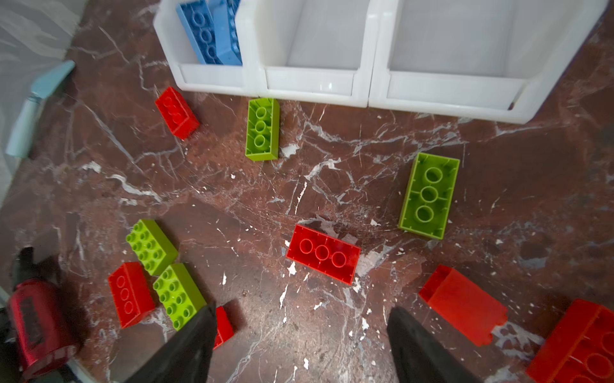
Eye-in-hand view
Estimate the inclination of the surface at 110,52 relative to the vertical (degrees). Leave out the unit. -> 90
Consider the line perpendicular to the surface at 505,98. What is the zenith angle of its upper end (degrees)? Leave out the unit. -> 44
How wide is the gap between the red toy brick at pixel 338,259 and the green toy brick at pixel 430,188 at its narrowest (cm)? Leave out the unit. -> 3.8
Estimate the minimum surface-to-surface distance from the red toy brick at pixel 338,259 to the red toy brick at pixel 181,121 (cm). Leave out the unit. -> 19.2
